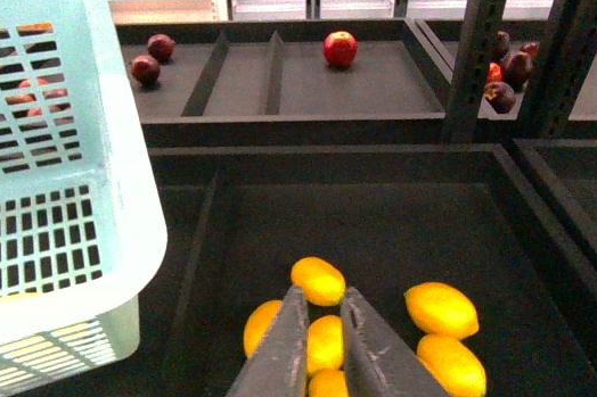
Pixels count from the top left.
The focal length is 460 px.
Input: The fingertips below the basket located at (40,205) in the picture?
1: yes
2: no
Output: 1
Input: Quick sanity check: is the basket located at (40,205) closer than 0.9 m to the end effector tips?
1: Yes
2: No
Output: 1
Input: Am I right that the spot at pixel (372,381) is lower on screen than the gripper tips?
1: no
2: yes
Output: 2
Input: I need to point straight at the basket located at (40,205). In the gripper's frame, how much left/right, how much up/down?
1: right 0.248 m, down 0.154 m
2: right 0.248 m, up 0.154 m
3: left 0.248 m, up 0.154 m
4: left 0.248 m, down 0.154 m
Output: 4
